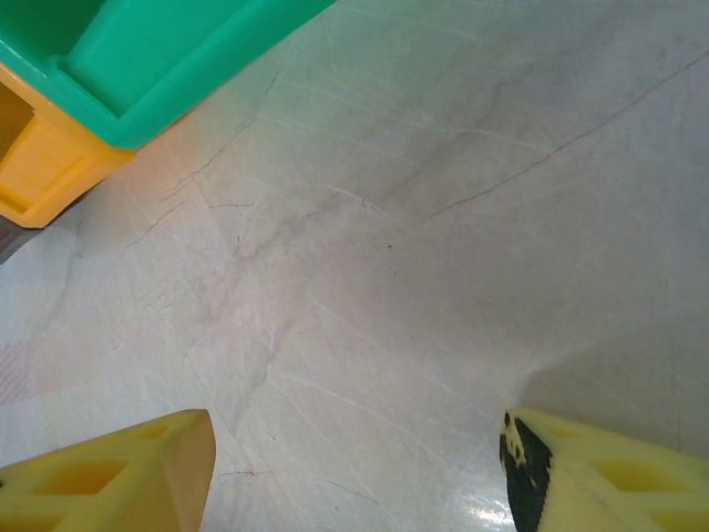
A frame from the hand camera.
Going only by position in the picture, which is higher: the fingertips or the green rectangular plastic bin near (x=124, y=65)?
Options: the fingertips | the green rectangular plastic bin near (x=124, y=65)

the green rectangular plastic bin near (x=124, y=65)

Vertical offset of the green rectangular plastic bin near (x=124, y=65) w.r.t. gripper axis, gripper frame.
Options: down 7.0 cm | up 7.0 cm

up 7.0 cm

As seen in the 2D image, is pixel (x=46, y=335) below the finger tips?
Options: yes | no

no

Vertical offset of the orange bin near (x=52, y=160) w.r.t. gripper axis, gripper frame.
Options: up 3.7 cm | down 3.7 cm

up 3.7 cm

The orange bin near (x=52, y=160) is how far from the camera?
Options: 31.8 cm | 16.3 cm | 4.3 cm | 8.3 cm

16.3 cm

